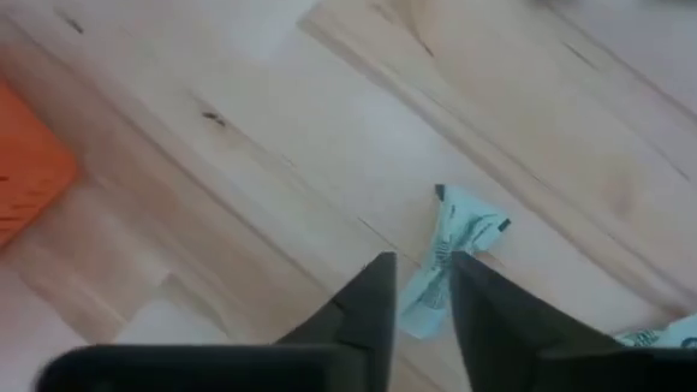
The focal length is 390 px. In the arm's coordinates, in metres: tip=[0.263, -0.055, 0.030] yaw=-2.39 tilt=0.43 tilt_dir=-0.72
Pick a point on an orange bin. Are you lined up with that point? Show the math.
Orange bin: at (39, 168)
Spot straight below the gripper: (416, 255)
Error right in the picture ≈ -0.133 m
Error up in the picture ≈ 0.030 m
Picture right, in the arm's axes = (cos(yaw), sin(yaw)) = (cos(-2.39), sin(-2.39)) = (-0.731, -0.683)
Picture up, in the arm's axes = (-sin(yaw), cos(yaw)) = (0.683, -0.731)
Move = error right × picture right + error up × picture up = -0.133 × (-0.731, -0.683) + 0.030 × (0.683, -0.731) = (0.118, 0.069) m
New position = tip + move = (0.263, -0.055) + (0.118, 0.069) = (0.381, 0.014) m
Length of the move = √(0.118² + 0.069²) = 0.137 m
Lined up (within 0.02 m)? 0.137 ≥ 0.02, so no
